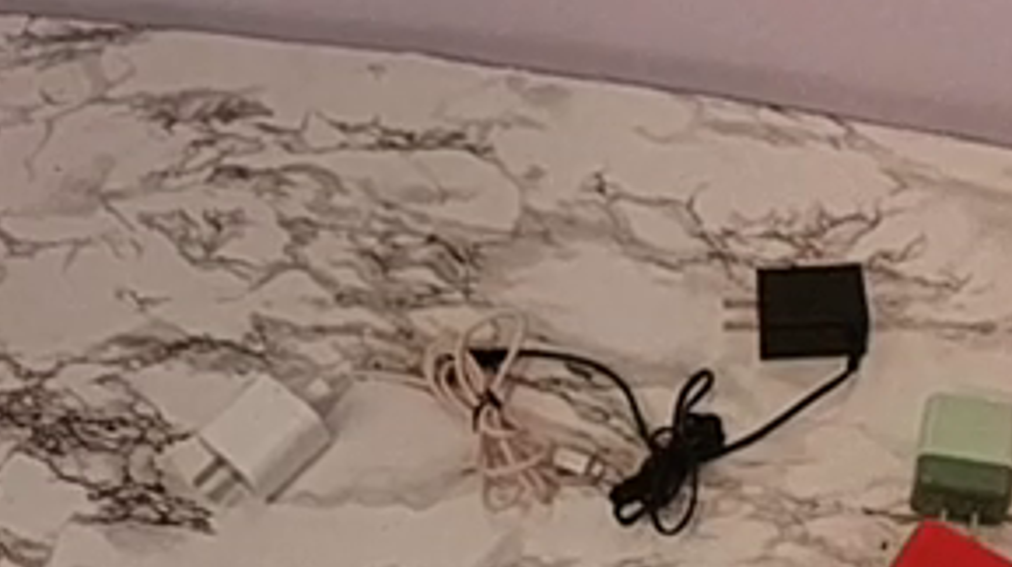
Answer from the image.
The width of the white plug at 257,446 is 4 centimetres.
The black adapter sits 50 centimetres from the camera.
